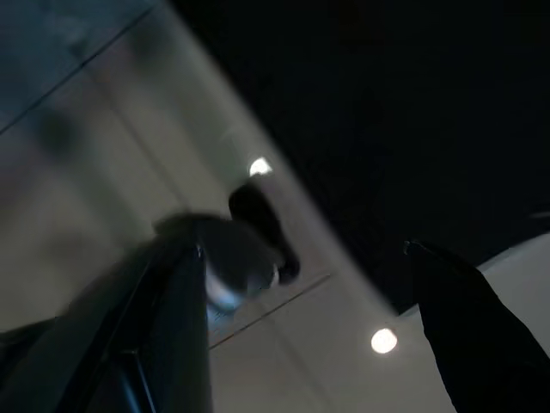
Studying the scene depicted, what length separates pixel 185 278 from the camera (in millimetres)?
87

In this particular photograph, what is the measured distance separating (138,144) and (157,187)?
8.7 cm

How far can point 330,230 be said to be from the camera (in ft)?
2.013

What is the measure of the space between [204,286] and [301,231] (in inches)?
20.50

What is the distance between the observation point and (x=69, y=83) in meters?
0.660

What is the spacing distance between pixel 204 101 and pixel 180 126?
2.54 inches

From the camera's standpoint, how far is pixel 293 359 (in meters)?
0.639

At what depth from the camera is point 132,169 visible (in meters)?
0.652

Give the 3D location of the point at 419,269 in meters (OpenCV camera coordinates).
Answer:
(0.042, 0.020, 0.102)

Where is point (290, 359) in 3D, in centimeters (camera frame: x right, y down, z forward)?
(2.9, 29.2, 63.9)

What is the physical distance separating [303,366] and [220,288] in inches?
17.59

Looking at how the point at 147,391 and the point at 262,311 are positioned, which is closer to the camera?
the point at 147,391

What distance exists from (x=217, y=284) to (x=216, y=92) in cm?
43.1

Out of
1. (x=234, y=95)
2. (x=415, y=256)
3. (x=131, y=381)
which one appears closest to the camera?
(x=131, y=381)

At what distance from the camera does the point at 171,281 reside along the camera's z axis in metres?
0.079

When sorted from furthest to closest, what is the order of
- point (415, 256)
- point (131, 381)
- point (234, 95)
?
point (234, 95), point (415, 256), point (131, 381)

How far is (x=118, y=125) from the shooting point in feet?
2.140

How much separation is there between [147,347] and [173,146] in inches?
23.94

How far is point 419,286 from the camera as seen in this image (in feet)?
0.334

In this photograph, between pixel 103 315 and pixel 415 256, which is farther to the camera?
pixel 415 256

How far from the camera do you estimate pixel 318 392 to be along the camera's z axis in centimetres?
64.2

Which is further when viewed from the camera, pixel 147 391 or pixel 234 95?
pixel 234 95

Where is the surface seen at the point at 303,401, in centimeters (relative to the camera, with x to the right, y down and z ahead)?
(5.4, 37.4, 64.5)
